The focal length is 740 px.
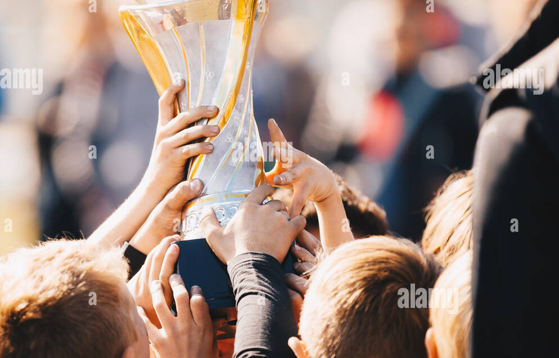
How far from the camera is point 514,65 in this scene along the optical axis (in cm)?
105

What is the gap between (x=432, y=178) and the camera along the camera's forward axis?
2.46 meters

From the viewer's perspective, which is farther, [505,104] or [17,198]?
[17,198]

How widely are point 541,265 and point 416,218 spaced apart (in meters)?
1.52

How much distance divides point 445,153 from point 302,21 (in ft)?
7.28

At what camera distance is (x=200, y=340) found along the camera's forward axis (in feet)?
4.72

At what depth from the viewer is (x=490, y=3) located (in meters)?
3.12

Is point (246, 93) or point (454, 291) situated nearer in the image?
point (454, 291)

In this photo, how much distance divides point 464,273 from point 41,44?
306 centimetres

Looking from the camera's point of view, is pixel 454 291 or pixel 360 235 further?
pixel 360 235

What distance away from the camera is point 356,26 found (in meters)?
3.63

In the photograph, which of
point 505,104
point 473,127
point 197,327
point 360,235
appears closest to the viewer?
point 505,104

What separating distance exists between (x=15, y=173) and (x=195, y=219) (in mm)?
2037

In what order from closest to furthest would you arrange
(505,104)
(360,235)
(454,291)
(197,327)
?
(505,104) → (454,291) → (197,327) → (360,235)

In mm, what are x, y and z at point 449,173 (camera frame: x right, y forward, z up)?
(560, 2448, 19)

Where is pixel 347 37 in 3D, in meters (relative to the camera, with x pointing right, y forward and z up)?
(0.34, 3.69, 0.71)

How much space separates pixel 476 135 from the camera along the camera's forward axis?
2.50 m

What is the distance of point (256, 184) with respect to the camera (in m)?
1.63

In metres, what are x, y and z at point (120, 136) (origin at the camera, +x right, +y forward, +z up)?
(-0.59, 2.72, 0.16)

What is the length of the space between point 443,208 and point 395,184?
73 cm

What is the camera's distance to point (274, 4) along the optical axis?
3.42m

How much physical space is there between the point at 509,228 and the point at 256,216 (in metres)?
0.62

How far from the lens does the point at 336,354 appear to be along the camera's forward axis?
3.98ft
